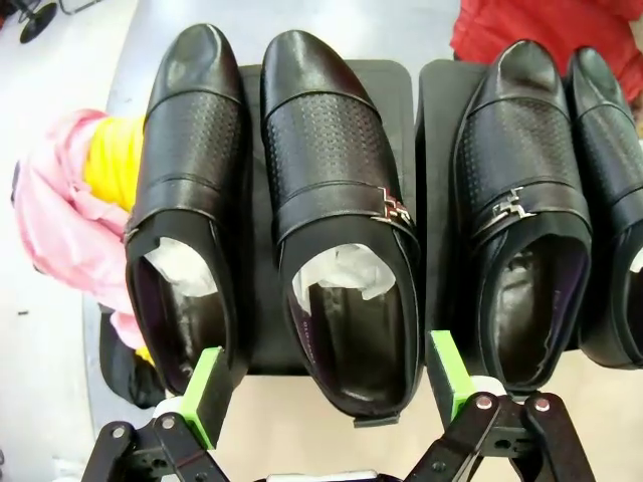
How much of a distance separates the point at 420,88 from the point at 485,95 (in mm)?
53

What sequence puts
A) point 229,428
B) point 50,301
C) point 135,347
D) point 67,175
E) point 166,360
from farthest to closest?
point 50,301
point 135,347
point 67,175
point 229,428
point 166,360

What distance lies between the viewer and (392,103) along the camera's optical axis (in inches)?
10.31

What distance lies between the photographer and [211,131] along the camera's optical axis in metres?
0.219

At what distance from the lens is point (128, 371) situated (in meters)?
0.768

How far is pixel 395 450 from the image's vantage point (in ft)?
1.087

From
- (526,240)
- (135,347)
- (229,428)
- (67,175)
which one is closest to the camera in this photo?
(526,240)

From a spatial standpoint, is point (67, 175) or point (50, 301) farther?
point (50, 301)

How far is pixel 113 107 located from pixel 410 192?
1.634 m

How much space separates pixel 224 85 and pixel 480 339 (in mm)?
237

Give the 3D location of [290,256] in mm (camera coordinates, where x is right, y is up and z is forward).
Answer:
(-17, -5, 191)

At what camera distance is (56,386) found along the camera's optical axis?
4.070 feet

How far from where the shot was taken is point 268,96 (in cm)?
23.6

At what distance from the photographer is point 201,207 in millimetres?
192

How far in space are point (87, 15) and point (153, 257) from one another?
228.2cm

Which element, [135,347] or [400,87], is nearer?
[400,87]

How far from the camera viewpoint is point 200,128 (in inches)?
8.53

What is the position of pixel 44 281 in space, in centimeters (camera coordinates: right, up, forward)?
(-126.2, -15.7, 130.8)

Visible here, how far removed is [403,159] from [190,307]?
0.192 meters

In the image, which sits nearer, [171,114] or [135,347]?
[171,114]

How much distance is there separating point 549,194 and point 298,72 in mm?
177

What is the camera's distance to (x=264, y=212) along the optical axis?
0.279 metres

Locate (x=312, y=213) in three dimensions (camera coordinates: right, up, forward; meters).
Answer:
(-0.006, 0.017, 0.189)
